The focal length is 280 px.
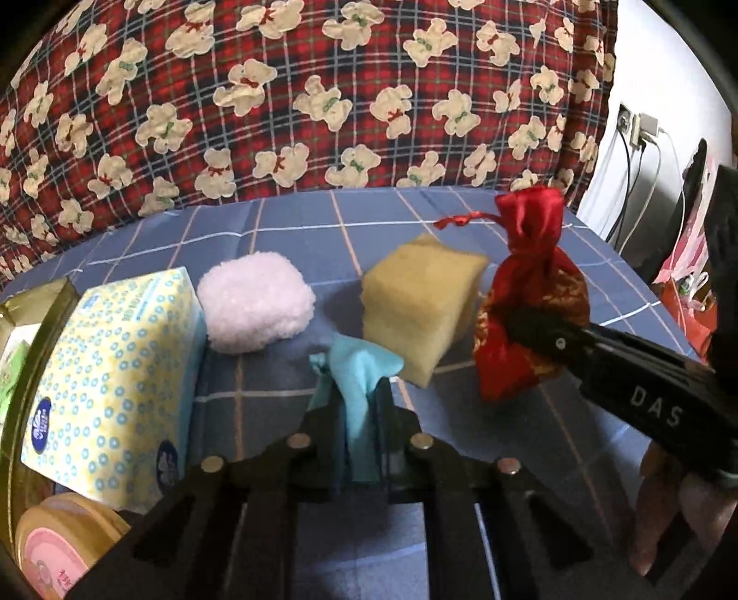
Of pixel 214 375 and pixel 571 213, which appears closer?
pixel 214 375

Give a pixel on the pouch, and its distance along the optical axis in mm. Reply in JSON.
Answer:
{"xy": [531, 296], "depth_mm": 121}

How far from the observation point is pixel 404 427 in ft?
0.277

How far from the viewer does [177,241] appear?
25.4 cm

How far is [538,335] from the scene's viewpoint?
11.2cm

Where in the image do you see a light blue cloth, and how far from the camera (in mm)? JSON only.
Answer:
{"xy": [362, 383], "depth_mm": 106}

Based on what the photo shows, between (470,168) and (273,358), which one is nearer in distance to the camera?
(273,358)

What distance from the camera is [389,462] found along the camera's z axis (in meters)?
0.069

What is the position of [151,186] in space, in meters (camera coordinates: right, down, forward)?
(-0.274, -0.169, 0.264)

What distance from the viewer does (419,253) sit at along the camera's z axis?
133 mm

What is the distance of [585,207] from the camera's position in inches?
18.72

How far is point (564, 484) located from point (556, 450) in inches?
0.88

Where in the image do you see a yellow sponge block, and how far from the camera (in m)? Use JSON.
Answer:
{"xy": [418, 305], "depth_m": 0.117}

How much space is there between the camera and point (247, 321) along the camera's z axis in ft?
0.469

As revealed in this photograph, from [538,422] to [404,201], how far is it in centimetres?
29.4

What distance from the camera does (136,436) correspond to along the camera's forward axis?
0.073 meters

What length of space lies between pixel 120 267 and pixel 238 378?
22.7 centimetres

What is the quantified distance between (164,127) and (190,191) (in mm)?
101

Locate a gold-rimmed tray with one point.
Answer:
(28, 369)

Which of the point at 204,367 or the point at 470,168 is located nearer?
the point at 204,367

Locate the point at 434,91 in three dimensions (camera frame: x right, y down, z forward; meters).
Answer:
(0.098, -0.298, 0.278)

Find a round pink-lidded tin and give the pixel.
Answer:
[56, 549]
